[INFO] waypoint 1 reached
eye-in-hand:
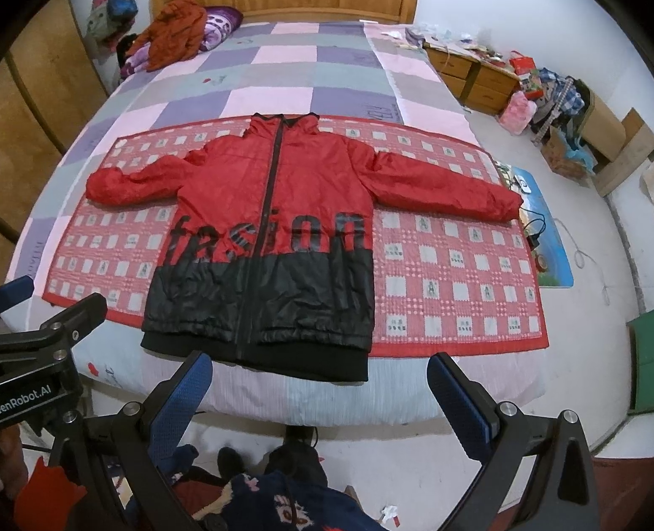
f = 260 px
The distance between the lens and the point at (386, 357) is 440 mm.
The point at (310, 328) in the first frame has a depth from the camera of 423 mm.
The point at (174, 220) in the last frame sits 522 mm from the camera.
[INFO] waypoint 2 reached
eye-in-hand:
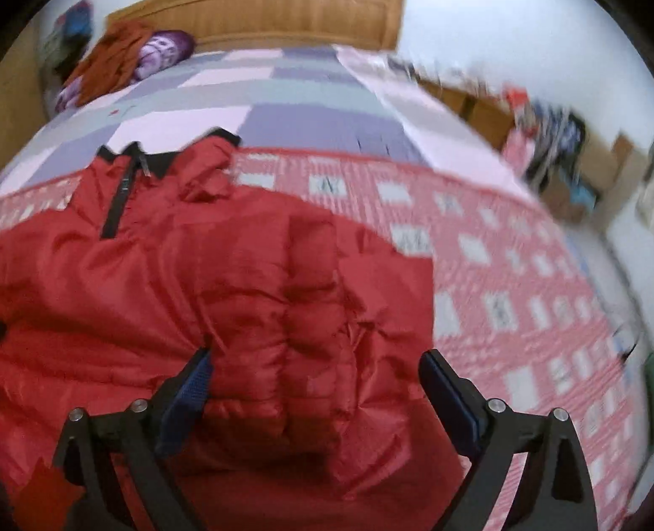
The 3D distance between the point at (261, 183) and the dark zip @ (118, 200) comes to 153 mm.
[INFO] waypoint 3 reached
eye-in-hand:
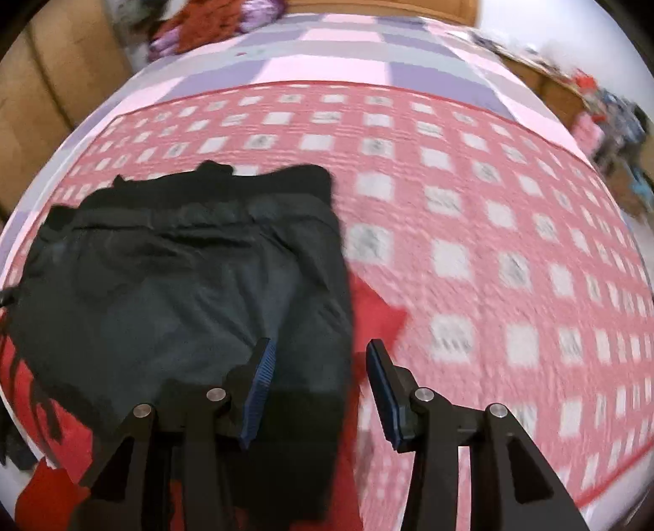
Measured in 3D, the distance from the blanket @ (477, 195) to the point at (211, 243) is 286 mm.
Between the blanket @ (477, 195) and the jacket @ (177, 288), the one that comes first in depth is the jacket.
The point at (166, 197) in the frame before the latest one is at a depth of 171 mm.
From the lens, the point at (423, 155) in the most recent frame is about 301 mm away.
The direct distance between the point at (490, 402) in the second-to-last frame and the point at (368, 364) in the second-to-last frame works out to 68 mm.
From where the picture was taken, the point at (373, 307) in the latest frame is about 169 mm away.
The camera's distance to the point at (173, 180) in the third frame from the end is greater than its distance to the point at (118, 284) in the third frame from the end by 94 mm.
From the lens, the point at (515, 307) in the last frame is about 197 mm away.
